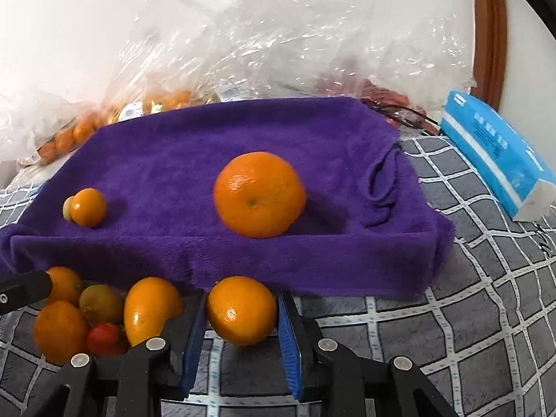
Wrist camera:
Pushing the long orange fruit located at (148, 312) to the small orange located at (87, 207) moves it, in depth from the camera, farther
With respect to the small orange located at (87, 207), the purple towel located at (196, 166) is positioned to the right in the frame.
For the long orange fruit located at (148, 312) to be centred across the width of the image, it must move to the right.
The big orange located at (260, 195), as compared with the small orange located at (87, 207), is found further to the right in the image.
